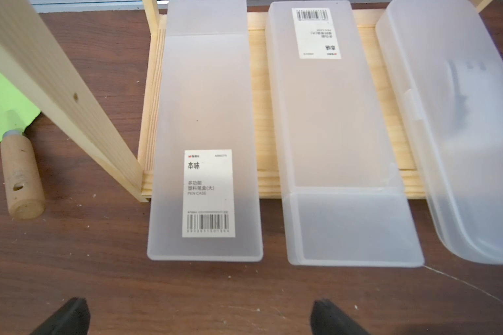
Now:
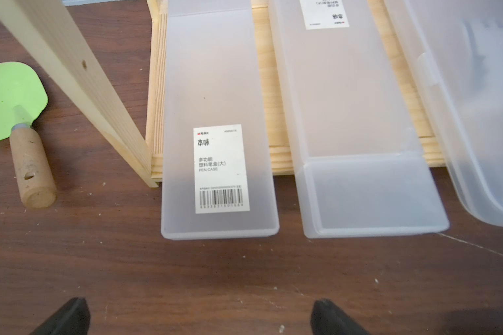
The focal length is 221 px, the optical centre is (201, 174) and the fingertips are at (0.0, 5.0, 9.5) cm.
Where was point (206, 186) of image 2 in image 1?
[194, 210]
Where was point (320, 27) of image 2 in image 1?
[313, 57]
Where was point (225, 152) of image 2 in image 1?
[214, 176]
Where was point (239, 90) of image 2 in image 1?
[231, 114]
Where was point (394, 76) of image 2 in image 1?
[380, 109]
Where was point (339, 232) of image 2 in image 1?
[320, 262]
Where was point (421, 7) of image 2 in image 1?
[410, 44]
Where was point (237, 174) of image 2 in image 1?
[224, 200]
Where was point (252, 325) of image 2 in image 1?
out of view
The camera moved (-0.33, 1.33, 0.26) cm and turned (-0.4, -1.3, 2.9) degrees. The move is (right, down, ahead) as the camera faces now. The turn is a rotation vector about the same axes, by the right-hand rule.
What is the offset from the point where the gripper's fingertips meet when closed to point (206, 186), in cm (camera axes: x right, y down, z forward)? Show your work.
Match in image 1: (194, 210)
Lens distortion: small, but non-square pixels can throw off triangulation
Depth by eye ≈ 13.7 cm
Right of the camera = (x - centre x) · depth / focal length = (206 - 201) · 13.7 / 221 = 0.3 cm
Down from the camera = (y - centre y) · depth / focal length = (186 - 174) · 13.7 / 221 = 0.7 cm
Offset = (right, down, depth) - fingertips = (0.3, 0.7, 13.7) - (0.0, 5.0, 9.5) = (0.3, -4.3, 4.2) cm
If I closed now, would that point be between the fingertips? no
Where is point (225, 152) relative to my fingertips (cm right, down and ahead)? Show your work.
Match in image 1: (214, 176)
Lens distortion: small
Corrected for the turn = (214, 176) rotated by (0.4, 1.3, -2.9) degrees = (219, 174)
Disparity in y = 174 - 152 = 22 px
Pixels from centre = 174 - 174 = 0 px
Depth = (focal length · move down - pixels from centre · move ahead) / disparity = (221 · 1.33 - 0 · 0.26) / 22 = (293.93 - 0) / 22 = 293.93 / 22 = 13.4 cm
Right of the camera = (x - centre x) · depth / focal length = (225 - 201) · 13.4 / 221 = 1.5 cm
Down from the camera = (y - centre y) · depth / focal length = (152 - 174) · 13.4 / 221 = -1.3 cm
Offset = (right, down, depth) - fingertips = (1.5, -1.3, 13.4) - (0.0, 5.0, 9.5) = (1.5, -6.3, 3.9) cm
If I closed now, would that point be between the fingertips? no
